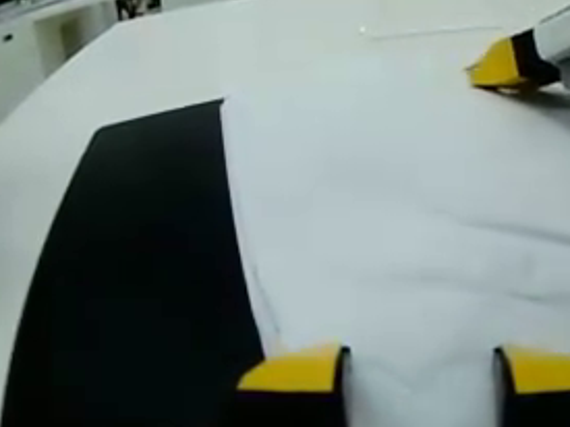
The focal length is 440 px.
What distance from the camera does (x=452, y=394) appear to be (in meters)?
0.108

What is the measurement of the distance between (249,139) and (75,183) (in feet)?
0.395

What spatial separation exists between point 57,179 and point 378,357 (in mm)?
247

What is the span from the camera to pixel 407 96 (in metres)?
0.279

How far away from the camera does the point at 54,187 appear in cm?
26.3

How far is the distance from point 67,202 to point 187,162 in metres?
0.082

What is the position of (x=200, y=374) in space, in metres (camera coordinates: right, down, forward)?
(-0.031, 0.052, 0.136)

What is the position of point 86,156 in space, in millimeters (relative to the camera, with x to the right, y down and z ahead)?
(-148, -35, 294)

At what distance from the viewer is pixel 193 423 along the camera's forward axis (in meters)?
0.121

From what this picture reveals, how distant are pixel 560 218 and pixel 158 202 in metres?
0.193

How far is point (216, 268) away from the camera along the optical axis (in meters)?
0.178

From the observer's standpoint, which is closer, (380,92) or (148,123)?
(380,92)

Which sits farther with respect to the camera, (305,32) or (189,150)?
(305,32)

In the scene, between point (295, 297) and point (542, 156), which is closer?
point (295, 297)

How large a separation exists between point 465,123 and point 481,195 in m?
0.074

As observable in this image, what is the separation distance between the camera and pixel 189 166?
0.255 m

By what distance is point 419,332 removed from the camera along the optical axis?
0.422 feet

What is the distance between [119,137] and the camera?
31.2 cm

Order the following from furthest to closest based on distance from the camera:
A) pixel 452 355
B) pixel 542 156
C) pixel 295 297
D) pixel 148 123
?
pixel 148 123, pixel 542 156, pixel 295 297, pixel 452 355

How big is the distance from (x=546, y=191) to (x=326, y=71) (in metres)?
0.247

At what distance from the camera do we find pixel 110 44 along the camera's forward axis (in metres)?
0.674

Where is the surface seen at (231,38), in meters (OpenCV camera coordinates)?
(-0.082, -0.226, 0.549)

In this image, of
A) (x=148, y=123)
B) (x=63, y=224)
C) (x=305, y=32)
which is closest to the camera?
(x=63, y=224)
